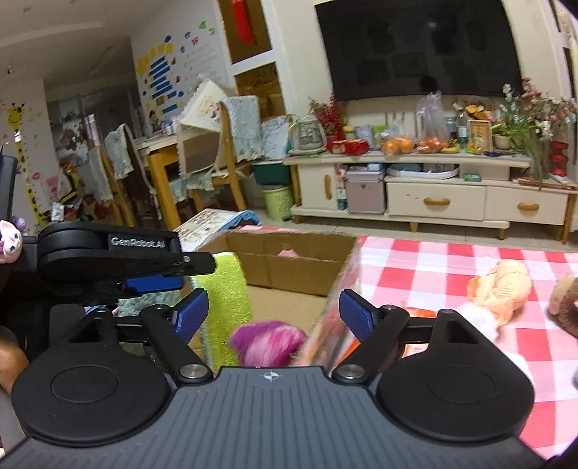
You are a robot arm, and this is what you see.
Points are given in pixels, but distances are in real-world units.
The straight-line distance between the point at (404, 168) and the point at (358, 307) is 4 feet.
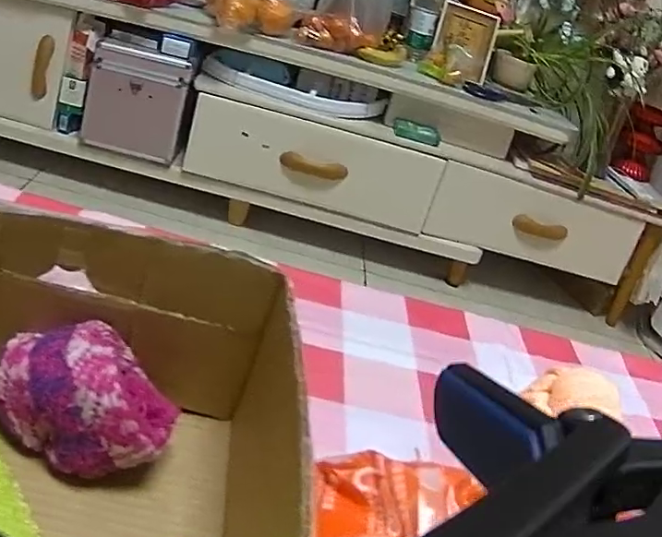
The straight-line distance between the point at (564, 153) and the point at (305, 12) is 2 feet.
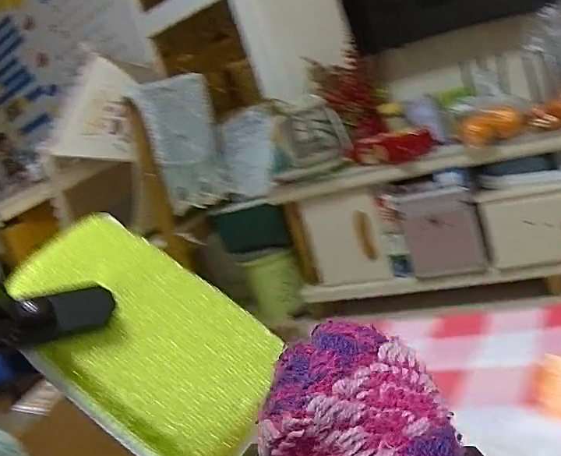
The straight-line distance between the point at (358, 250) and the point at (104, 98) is 3 feet.
